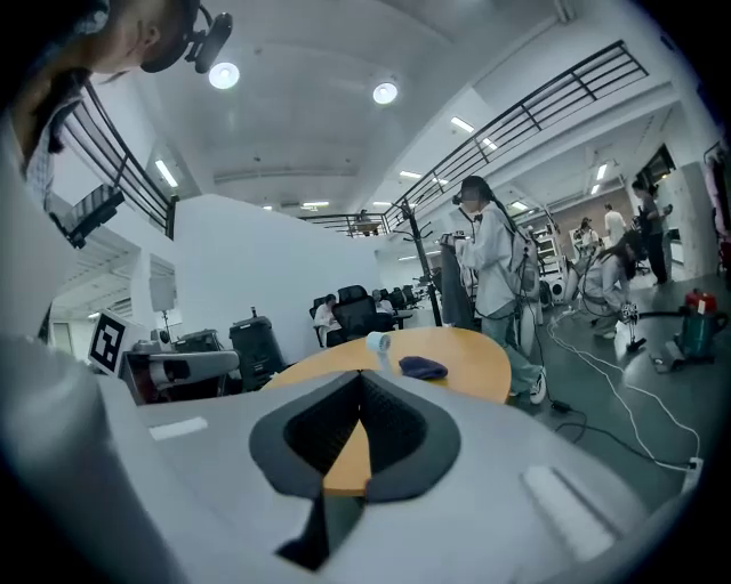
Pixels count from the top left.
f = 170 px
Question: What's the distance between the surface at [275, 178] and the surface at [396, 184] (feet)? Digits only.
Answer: 13.8

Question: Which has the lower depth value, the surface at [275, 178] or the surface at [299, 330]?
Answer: surface at [299, 330]

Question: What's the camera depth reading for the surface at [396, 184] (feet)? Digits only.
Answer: 18.9

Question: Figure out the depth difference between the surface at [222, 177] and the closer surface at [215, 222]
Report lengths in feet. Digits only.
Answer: 4.8

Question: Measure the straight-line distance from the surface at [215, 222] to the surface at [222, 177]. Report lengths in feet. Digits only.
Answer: 10.4

